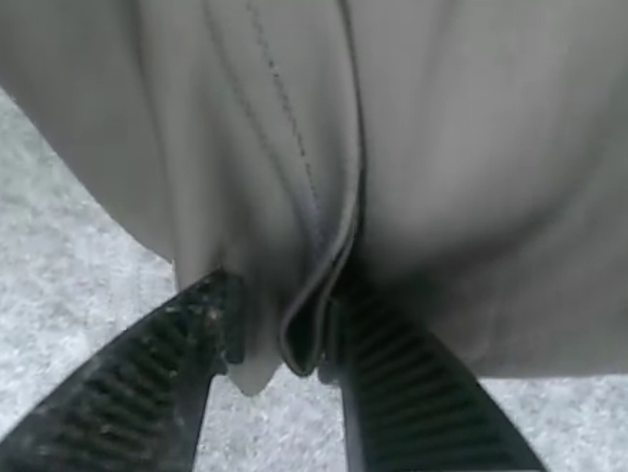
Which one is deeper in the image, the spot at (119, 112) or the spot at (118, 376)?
the spot at (119, 112)

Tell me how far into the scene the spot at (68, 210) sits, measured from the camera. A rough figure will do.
135 mm

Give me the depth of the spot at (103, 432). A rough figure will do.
89 mm

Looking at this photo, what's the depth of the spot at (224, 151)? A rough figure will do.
132 mm

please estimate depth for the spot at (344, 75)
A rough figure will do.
125 mm

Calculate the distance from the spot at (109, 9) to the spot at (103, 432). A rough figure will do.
78 mm

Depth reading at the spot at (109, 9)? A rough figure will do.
122 mm

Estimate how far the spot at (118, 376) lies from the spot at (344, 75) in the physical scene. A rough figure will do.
69 mm

